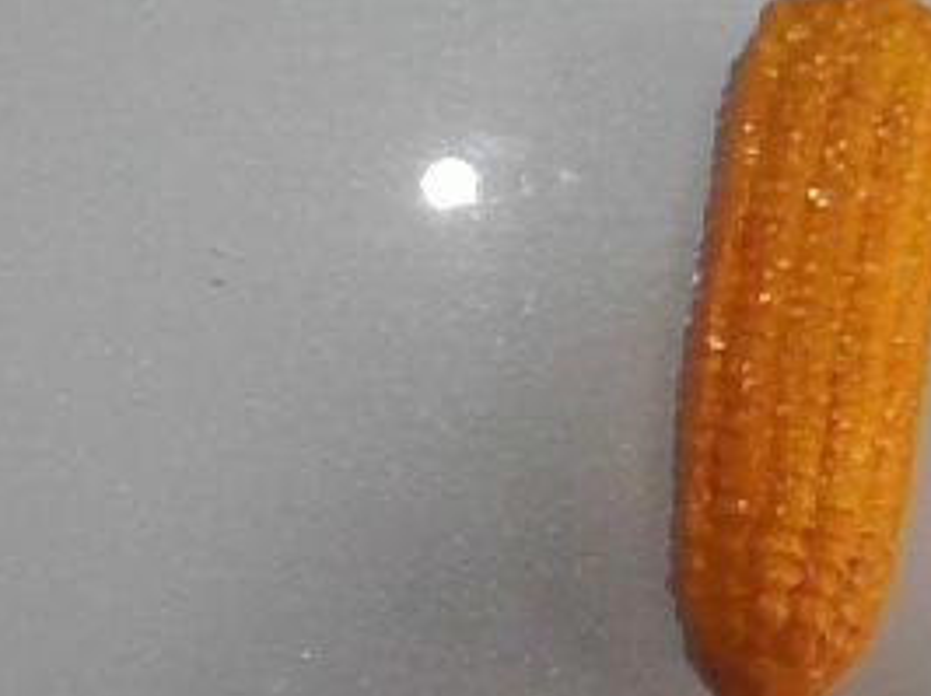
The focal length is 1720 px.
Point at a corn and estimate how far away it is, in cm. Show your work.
Position in the image: (855, 96)
Edge pixels: (687, 332), (924, 375)
Size in the image = sqrt((924 - 687)**2 + (375 - 332)**2) = 241 px
Actual size ~ 4.1 cm
Depth = focal length * actual size / size in the image = 1720 * 4.1 / 241 = 29.3 cm
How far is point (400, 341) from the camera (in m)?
0.339
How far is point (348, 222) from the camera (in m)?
0.350
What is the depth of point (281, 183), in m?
0.355
